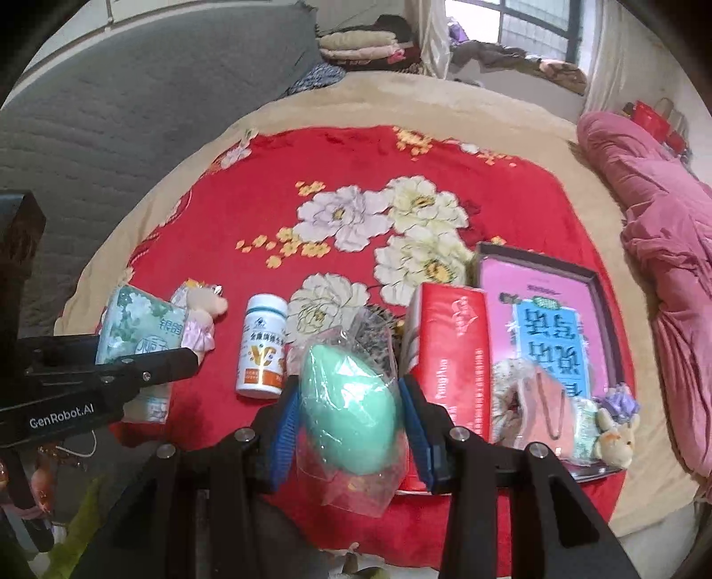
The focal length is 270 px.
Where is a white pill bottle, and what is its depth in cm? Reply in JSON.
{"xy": [263, 348], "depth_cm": 26.5}
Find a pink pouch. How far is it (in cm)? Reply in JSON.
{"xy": [542, 409], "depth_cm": 19.5}
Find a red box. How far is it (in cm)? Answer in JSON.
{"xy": [450, 361], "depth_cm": 20.2}
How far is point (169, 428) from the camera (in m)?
0.257
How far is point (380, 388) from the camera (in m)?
0.101
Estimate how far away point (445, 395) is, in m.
0.188
